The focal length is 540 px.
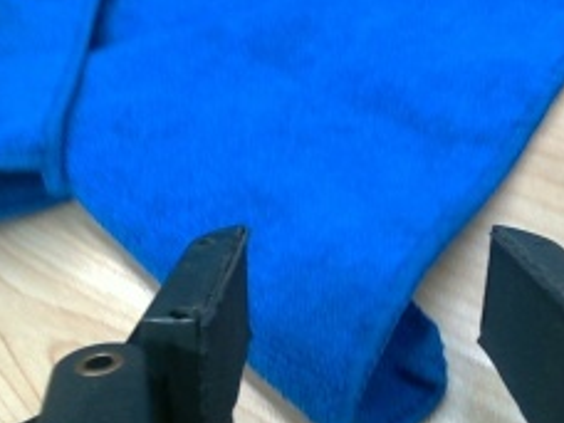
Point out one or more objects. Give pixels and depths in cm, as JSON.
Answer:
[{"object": "cloth", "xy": [317, 95], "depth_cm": 19.0}]

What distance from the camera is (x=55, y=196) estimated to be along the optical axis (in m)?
0.19

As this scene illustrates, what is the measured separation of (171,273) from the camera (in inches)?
3.37

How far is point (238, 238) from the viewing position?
0.10 metres

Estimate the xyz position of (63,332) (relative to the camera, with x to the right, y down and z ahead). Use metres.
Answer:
(-0.065, 0.036, 0.163)

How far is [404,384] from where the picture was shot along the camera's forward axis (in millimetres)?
129

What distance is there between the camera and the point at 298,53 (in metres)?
0.21

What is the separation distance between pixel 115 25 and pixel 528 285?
0.21 meters

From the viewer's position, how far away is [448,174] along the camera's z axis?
0.519ft

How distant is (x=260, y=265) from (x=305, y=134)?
0.05 meters

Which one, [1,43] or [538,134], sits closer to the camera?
[538,134]

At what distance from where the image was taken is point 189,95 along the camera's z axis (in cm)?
20.2

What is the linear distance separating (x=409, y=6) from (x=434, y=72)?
0.04 metres

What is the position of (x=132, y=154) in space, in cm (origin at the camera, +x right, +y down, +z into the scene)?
(-5.0, -1.9, 18.5)

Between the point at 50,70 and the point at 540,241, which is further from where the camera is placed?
the point at 50,70

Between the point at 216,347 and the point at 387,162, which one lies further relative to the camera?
the point at 387,162

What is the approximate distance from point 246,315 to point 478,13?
0.507ft

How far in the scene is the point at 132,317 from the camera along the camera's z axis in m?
0.16
